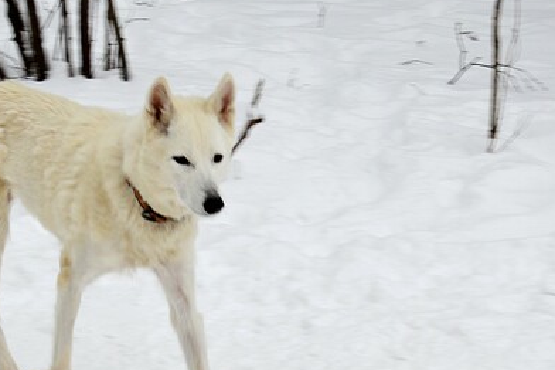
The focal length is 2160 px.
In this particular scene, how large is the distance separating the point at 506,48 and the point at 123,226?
395 inches

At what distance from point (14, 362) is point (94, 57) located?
821 cm

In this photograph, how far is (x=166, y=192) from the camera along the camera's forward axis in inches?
340

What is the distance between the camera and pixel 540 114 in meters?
15.5

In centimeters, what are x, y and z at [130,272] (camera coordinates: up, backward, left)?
(-38, -929, 63)

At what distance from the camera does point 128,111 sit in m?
15.7

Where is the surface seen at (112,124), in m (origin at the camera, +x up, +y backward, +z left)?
(0.27, -9.51, 0.73)

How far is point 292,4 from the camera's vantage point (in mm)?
21571

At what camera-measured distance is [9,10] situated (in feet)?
55.3

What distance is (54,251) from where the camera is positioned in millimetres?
12936

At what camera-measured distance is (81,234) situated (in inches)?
359

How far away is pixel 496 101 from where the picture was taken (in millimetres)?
14210

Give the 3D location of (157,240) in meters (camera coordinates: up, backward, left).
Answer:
(-0.23, -8.83, 0.49)

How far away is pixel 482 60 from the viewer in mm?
18089
